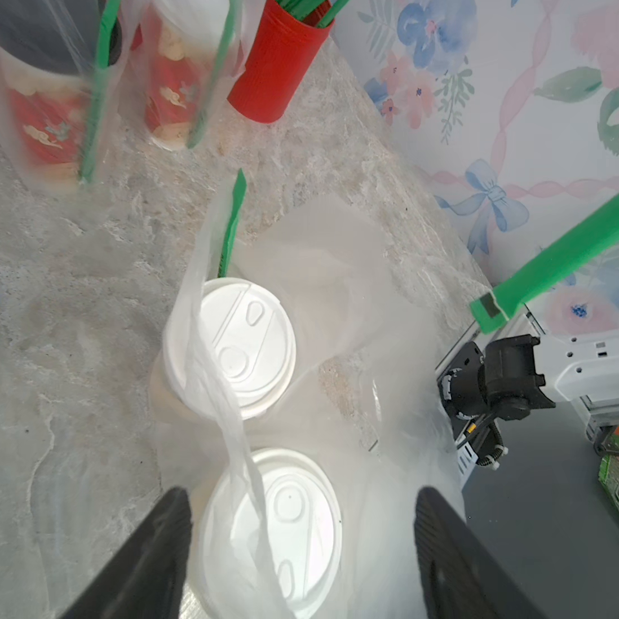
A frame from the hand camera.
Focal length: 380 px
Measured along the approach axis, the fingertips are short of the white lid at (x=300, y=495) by 9cm.
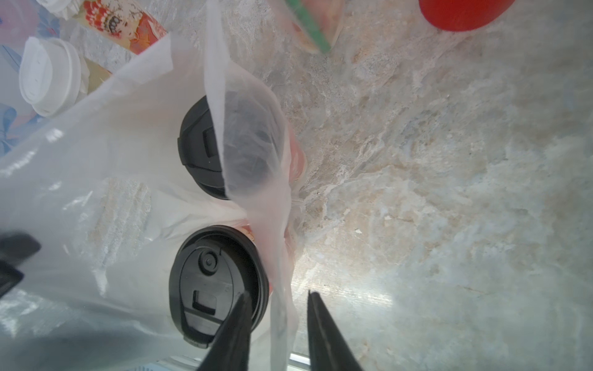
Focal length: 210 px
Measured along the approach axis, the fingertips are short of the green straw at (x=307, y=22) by 23cm.
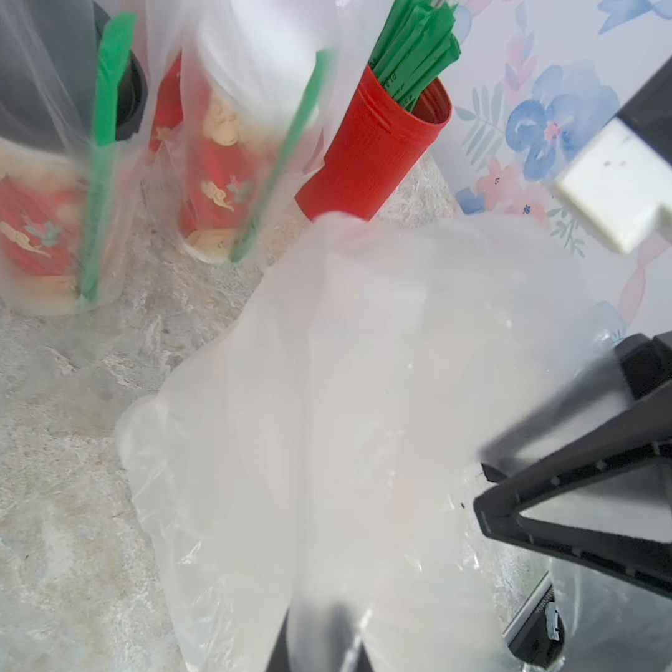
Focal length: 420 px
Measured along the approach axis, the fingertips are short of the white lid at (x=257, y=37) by 22cm.
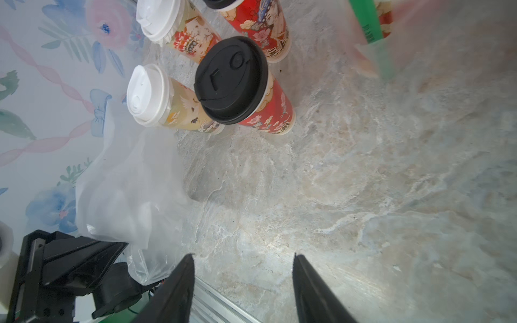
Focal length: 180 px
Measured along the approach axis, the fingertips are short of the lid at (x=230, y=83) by 14cm.
